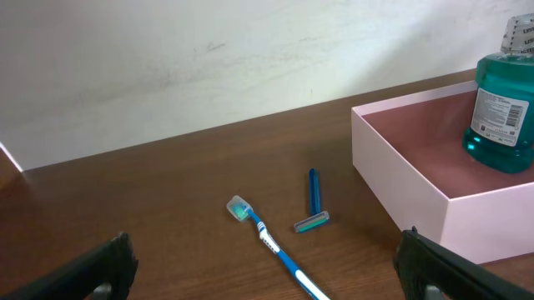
If the arm picks up objects in order from the right of the image to the left, which does it grab first, the teal mouthwash bottle near (499, 133) or the blue toothbrush near (239, 208)?
=> the teal mouthwash bottle
If the photo is trimmed a little at a time from the bottom, which of the blue toothbrush near (239, 208) or the teal mouthwash bottle near (499, 133) gets cut off first?
=> the blue toothbrush
With zero at the image's left edge, would a horizontal ruler reading at the teal mouthwash bottle near (499, 133) exceed one at the blue toothbrush near (239, 208)?
=> yes
Calling sorted(objects, key=lambda o: o.y) on pixel coordinates with y pointing down, which is last, the teal mouthwash bottle near (499, 133) or the blue toothbrush near (239, 208)?
=> the blue toothbrush
